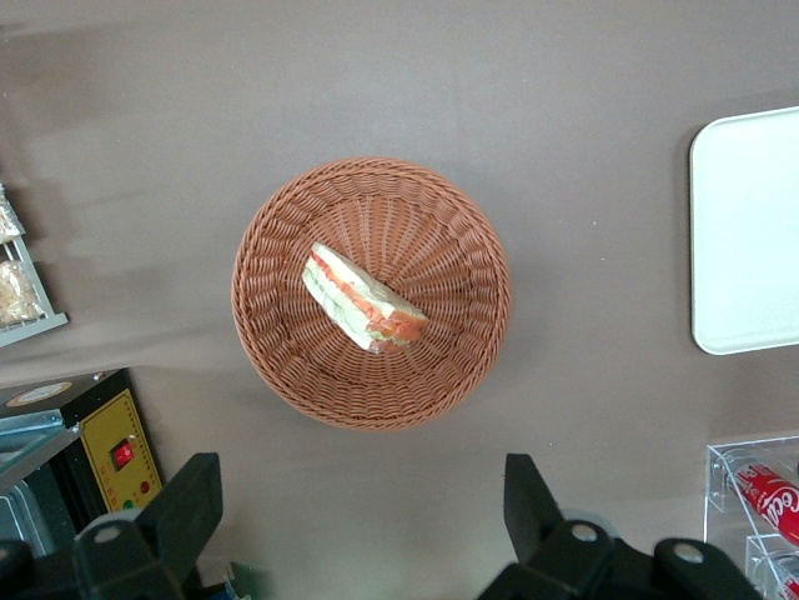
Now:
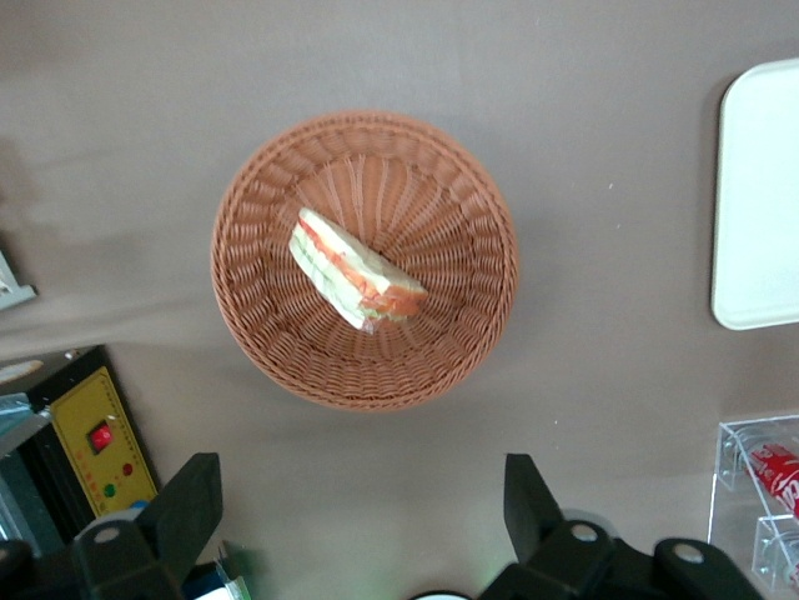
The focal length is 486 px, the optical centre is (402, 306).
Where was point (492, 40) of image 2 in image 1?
[484, 96]
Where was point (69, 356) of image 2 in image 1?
[96, 378]
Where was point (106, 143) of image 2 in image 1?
[141, 185]
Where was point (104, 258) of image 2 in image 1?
[132, 288]
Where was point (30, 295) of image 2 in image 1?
[63, 322]
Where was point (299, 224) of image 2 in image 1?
[311, 257]
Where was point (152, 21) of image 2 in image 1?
[188, 82]
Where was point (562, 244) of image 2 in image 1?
[551, 275]
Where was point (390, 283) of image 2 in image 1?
[394, 308]
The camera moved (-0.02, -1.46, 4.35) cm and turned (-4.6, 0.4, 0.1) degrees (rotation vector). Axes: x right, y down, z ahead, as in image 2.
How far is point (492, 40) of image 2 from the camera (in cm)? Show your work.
Same point in image 1: (484, 96)
Lens distortion: small
Without the rotation = (484, 96) rotated by (4.6, -0.4, -0.1) degrees = (483, 48)
Parallax in x = 483 - 492 = -9 px, too small to triangulate
Depth by eye: about 45.1 cm
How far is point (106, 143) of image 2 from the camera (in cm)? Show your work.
Same point in image 1: (141, 185)
Lens distortion: small
Without the rotation = (141, 185) rotated by (4.6, -0.4, -0.1) degrees = (130, 143)
Parallax in x = 130 - 106 = 24 px
Pixels from centre = 130 - 402 = -272 px
Depth = (focal length * move right - pixels from centre * move ahead) / parallax = (486 * (-0.02) - (-272) * 4.35) / 24 = (-9.72 - (-1183.2)) / 24 = 1173.48 / 24 = 48.9 cm
